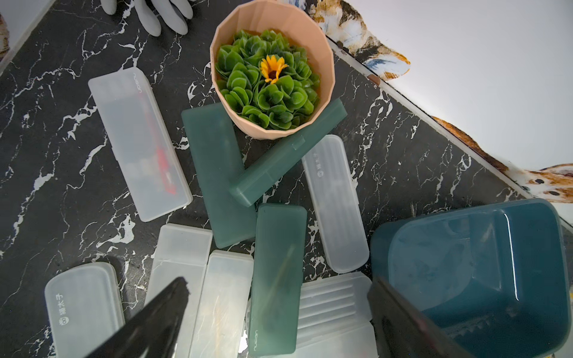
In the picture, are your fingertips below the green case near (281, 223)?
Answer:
Yes.
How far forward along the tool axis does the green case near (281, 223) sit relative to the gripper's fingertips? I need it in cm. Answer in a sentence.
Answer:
Depth-wise, along the approach, the green case near (281, 223) lies in front of the fingers by 15.1 cm.
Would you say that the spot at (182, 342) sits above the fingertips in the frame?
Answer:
No.
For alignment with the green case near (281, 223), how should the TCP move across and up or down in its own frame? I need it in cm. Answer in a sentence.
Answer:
Aligning the claw with the green case near (281, 223) in the tool frame takes 0.2 cm right and 8.9 cm down.
